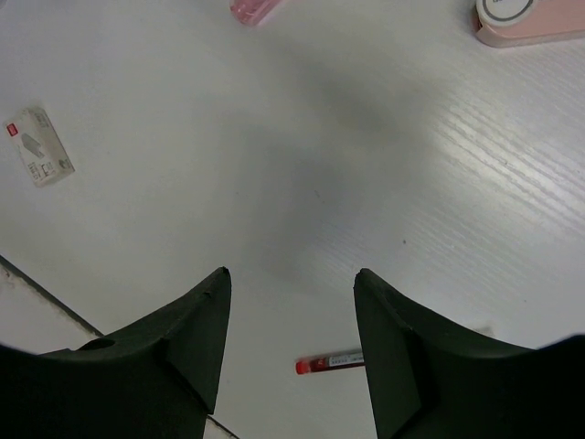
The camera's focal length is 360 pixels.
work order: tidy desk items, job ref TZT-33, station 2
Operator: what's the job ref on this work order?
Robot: TZT-33
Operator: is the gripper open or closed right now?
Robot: it's open, with a gap between the two fingers.
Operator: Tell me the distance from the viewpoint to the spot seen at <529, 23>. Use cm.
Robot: 16.3 centimeters.
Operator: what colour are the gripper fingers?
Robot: they're black.
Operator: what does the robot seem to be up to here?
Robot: probably picking up or sorting small items on a table
